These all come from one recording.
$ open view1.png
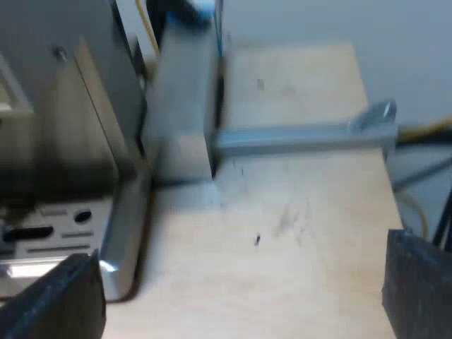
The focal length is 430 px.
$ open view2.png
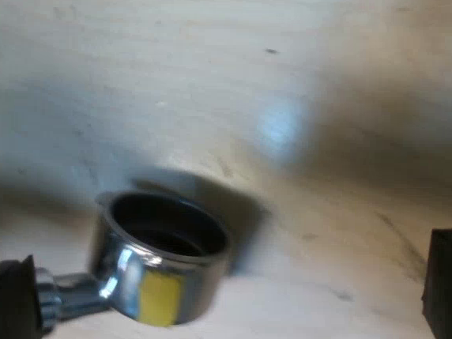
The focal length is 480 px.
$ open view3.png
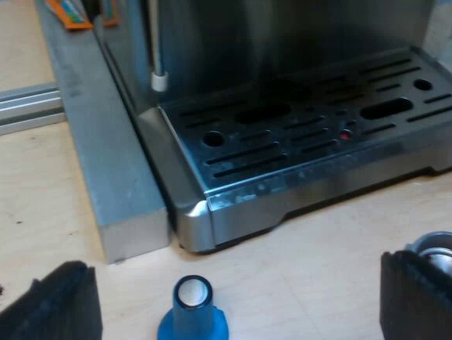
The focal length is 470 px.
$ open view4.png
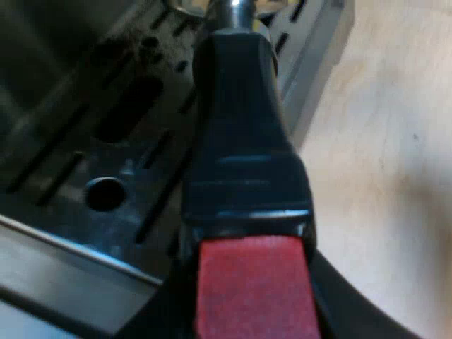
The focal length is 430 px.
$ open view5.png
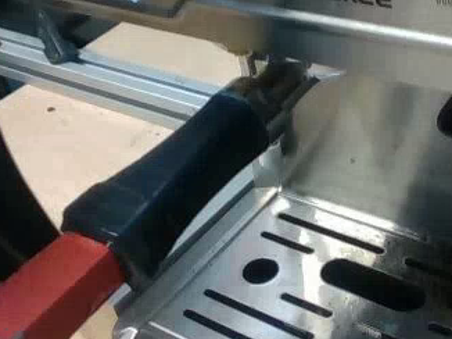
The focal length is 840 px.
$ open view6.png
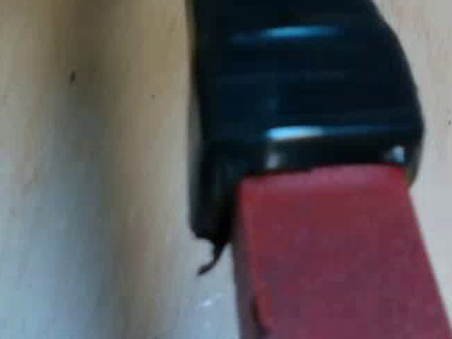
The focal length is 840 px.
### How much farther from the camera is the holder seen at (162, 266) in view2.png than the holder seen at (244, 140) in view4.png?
8.1 cm

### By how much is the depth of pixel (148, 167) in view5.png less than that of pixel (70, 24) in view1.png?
8.8 cm

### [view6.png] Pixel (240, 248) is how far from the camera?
9.0 cm

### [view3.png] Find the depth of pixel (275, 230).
41.0 cm

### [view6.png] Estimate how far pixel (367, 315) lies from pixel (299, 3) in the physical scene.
3.8 cm

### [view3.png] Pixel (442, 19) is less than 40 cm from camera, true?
No

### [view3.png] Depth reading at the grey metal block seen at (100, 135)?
40.6 cm

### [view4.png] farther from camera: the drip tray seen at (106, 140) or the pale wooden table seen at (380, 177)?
The pale wooden table

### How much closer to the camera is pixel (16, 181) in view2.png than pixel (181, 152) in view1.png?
27.4 cm

